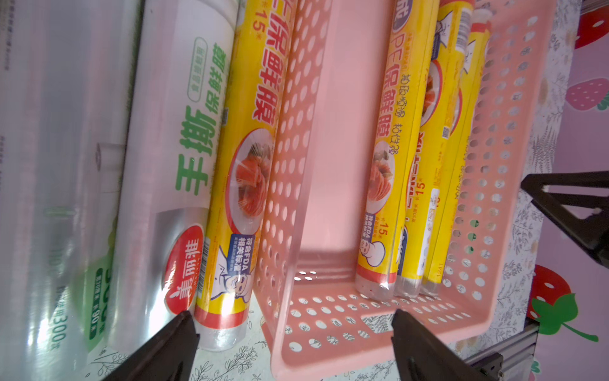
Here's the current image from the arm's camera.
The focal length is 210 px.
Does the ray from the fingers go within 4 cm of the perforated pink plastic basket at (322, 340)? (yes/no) no
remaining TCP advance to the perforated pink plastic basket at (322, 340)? The forward offset of the perforated pink plastic basket at (322, 340) from the gripper's fingertips along the approach axis is 2.3 cm.
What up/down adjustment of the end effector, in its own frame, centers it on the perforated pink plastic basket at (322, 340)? The gripper's vertical error to the perforated pink plastic basket at (322, 340), expressed in its own frame, is 5.5 cm down.
